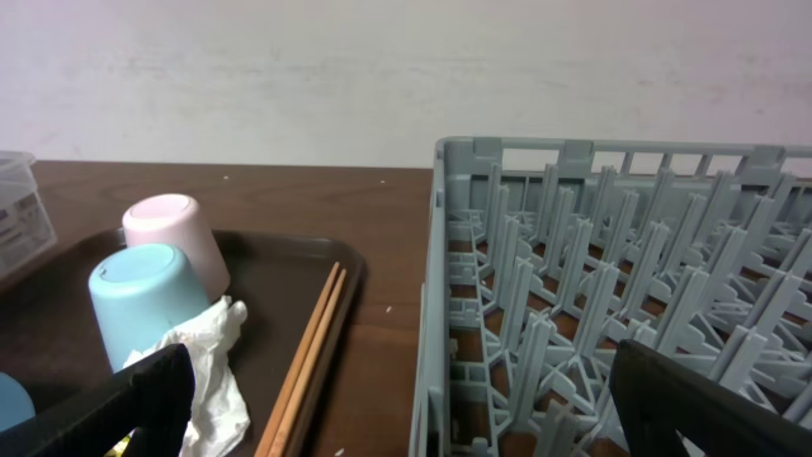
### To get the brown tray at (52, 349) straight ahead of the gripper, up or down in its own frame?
Go down.

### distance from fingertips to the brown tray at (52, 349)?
It's 13.7 in.

